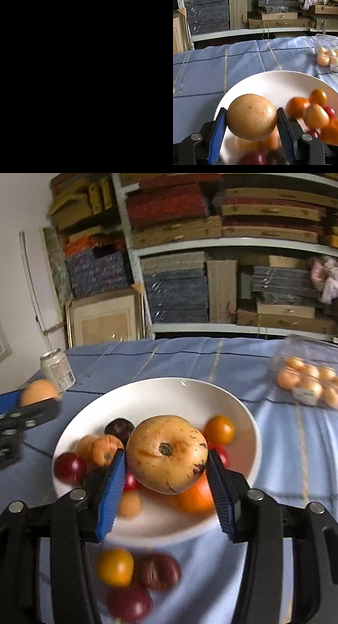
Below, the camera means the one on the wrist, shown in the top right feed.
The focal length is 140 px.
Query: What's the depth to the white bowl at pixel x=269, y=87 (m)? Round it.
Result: approximately 0.31m
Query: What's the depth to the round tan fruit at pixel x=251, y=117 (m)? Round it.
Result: approximately 0.10m
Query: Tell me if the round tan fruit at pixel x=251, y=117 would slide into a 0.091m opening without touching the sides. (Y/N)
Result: Y
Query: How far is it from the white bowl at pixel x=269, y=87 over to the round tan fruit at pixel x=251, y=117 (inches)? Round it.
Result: approximately 8in
